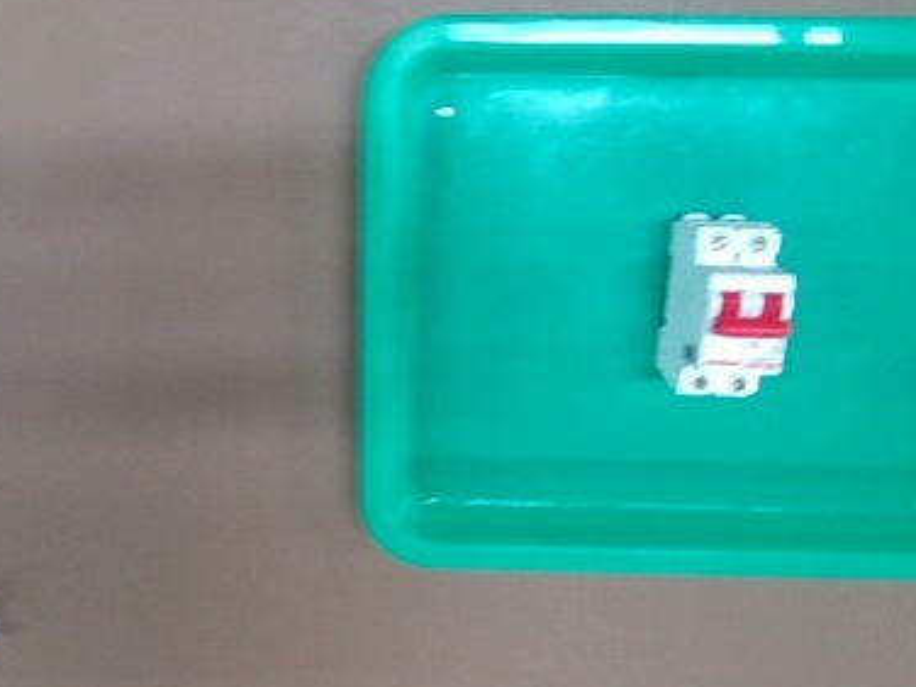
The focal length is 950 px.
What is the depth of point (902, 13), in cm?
42.0
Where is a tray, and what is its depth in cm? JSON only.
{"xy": [500, 295], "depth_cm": 46.8}
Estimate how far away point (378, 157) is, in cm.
43.1
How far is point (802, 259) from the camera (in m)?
0.455
